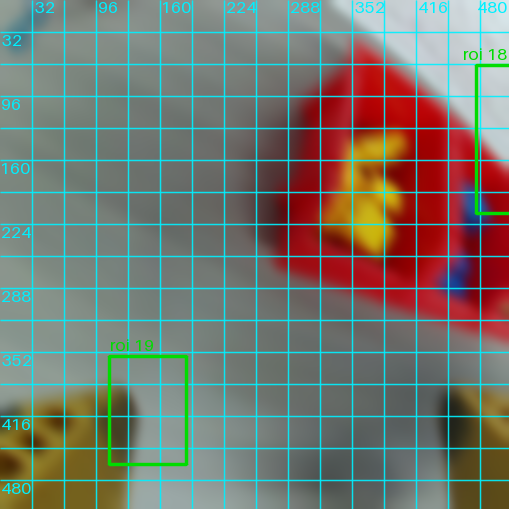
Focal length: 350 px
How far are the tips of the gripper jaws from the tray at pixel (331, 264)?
6.2 inches.
